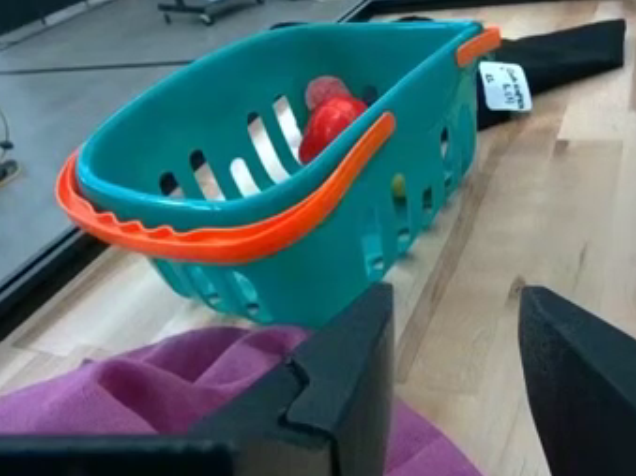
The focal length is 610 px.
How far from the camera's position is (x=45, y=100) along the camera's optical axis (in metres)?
3.863

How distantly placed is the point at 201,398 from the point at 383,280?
13.3 centimetres

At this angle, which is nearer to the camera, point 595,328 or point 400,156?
point 595,328

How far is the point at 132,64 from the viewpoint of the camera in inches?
155.88

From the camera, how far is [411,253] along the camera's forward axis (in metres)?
0.338

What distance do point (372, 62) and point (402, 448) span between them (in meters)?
0.296

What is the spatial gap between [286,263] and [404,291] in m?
0.084

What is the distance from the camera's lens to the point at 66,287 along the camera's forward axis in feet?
1.356

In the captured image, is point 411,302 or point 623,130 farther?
point 623,130

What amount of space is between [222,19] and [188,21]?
0.275 m

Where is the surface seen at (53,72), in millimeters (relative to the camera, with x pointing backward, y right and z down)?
(-4297, -1757, -1124)

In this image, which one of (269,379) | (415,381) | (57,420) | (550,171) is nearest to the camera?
(269,379)

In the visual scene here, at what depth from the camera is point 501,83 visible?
1.459ft

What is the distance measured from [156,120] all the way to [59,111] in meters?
3.608

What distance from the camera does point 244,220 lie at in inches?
8.98

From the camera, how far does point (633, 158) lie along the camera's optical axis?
358 millimetres

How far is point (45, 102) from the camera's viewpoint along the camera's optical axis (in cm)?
383.0

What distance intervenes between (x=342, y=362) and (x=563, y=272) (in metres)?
0.247

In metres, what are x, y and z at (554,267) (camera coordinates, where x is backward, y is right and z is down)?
(-0.297, 0.120, 0.015)

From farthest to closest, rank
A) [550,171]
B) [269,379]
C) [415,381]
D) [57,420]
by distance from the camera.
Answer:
[550,171]
[415,381]
[57,420]
[269,379]

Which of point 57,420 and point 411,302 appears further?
point 411,302

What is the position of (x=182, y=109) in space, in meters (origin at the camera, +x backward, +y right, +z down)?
(-0.365, -0.077, -0.075)

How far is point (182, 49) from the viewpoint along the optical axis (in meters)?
3.929
